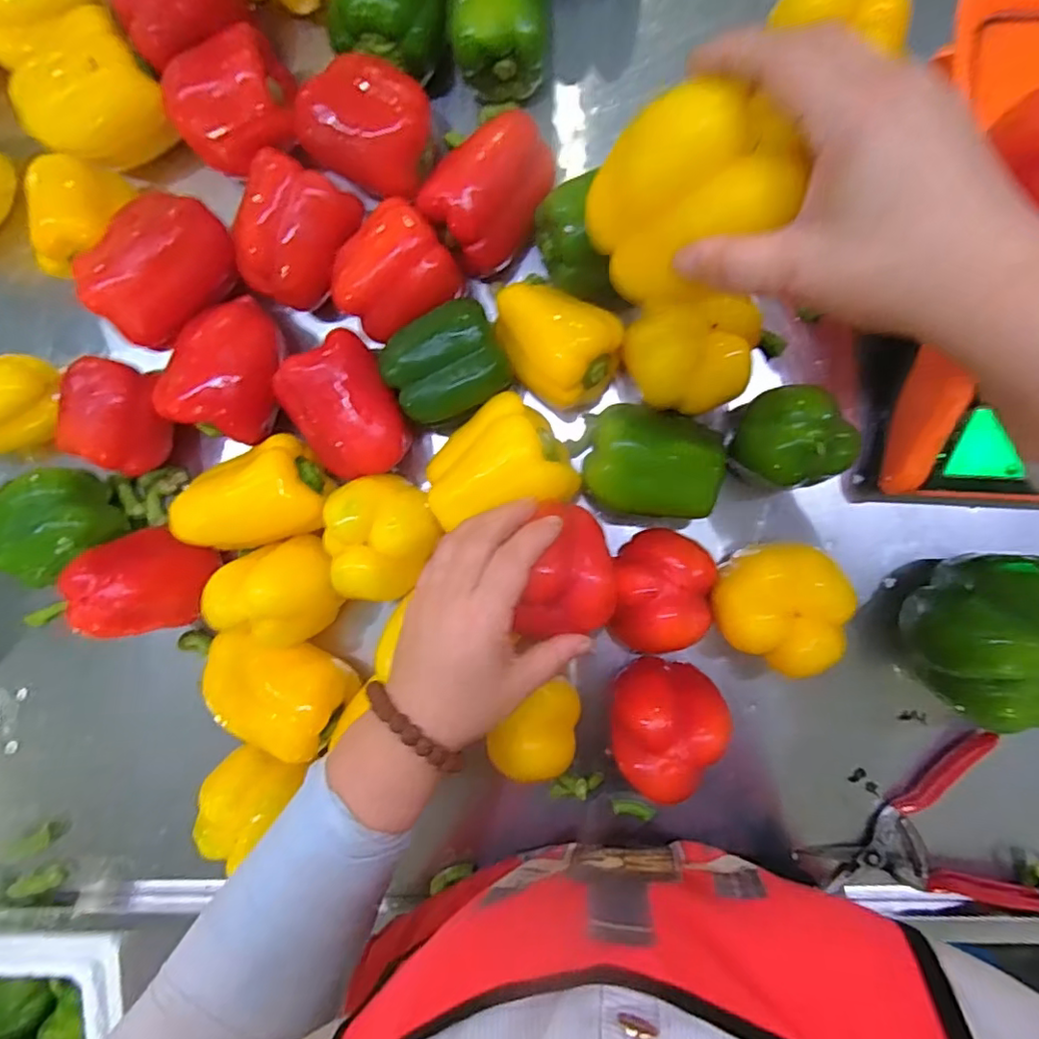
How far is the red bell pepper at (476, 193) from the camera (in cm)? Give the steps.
Edges: (445, 241), (549, 149)
Actual span ≈ 9.8 cm
Span in pixels = √((549 − 445)² + (241 − 149)²) = 139 px
Focal length ≈ 590 px
Depth = focal length × actual span / span in pixels = 590 × 9.8 / 139 = 41.6 cm
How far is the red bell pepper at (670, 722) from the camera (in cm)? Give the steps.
Edges: (666, 659), (666, 805)
Actual span ≈ 10.1 cm
Span in pixels = 805 − 659 = 146 px
Depth = focal length × actual span / span in pixels = 590 × 10.1 / 146 = 40.8 cm
